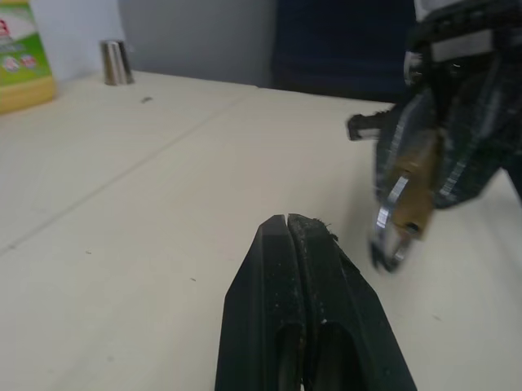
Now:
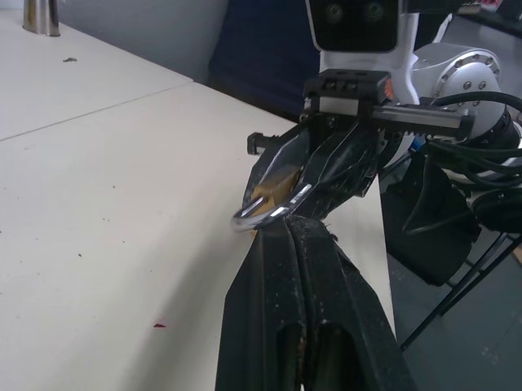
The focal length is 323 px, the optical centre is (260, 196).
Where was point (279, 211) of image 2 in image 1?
moved
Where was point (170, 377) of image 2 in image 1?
out of view
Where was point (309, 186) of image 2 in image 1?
moved
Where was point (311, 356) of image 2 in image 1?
on the gripper
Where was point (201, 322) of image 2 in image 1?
hidden
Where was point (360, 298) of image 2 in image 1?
on the gripper
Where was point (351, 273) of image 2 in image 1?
on the gripper
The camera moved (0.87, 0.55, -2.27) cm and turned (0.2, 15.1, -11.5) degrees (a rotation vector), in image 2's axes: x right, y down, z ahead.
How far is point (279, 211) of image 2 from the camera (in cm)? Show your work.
Match in image 1: it moved, so can't triangulate
Depth by eye ≈ 9.8 cm
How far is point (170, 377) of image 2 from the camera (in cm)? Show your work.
Match in image 1: out of view, so can't triangulate
Depth by eye ≈ 16.2 cm
